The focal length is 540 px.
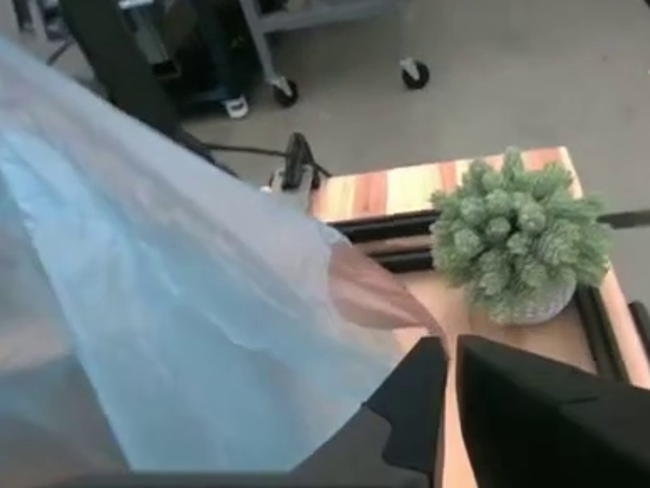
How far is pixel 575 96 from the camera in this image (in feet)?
6.742

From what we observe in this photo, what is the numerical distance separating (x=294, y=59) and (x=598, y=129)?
5.216 feet

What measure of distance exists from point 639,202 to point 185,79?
2014mm

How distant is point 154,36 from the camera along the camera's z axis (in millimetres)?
2475

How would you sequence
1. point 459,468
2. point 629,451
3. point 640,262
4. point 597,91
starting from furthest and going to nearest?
1. point 597,91
2. point 640,262
3. point 459,468
4. point 629,451

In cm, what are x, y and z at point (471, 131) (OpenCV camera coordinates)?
(56.7, -43.3, 204.6)

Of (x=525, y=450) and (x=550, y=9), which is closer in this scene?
(x=525, y=450)

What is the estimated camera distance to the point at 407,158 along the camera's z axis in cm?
202.5

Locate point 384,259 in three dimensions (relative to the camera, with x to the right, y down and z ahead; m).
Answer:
(0.065, 0.016, 0.578)

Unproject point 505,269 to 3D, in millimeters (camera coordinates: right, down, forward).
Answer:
(145, 20, 420)

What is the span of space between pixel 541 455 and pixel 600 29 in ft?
9.256

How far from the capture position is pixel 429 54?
257.4 cm

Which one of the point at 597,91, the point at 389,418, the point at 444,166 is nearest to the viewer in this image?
the point at 389,418

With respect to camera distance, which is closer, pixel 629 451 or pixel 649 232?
pixel 629 451

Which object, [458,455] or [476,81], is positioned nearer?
[458,455]

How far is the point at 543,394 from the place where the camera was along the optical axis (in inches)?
2.59

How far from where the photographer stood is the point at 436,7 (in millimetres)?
2926

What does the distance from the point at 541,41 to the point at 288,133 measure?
1.244 metres

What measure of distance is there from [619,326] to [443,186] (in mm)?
283

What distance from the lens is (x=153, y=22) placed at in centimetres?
242.9

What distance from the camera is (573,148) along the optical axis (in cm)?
183.7

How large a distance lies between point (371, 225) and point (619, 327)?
0.285 metres

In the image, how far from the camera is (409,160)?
2022 mm
